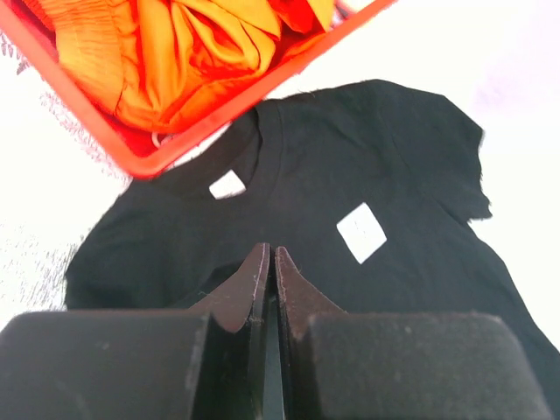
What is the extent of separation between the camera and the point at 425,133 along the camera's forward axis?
448 millimetres

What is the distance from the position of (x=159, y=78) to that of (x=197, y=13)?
56 millimetres

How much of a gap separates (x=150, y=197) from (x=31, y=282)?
11.8 cm

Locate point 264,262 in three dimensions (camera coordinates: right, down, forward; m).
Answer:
(-0.003, 0.018, 0.123)

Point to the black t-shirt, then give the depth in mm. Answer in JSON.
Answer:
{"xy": [394, 157], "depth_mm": 424}

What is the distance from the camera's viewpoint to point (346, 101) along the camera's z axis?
40.7 centimetres

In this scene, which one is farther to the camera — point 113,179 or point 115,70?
point 113,179

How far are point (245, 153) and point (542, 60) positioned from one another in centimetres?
35.6

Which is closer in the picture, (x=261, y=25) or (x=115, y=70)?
(x=115, y=70)

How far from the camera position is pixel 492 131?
0.48m

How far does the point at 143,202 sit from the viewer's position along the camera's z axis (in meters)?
0.32

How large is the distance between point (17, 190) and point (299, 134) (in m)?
0.27

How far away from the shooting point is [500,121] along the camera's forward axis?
1.512 ft

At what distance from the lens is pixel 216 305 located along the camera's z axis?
0.08m

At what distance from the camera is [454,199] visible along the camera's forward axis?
454 mm

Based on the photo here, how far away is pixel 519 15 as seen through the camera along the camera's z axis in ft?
1.24

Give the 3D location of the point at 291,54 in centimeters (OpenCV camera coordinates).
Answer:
(1.7, -14.1, 30.3)

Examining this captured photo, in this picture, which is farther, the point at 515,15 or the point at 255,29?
the point at 515,15
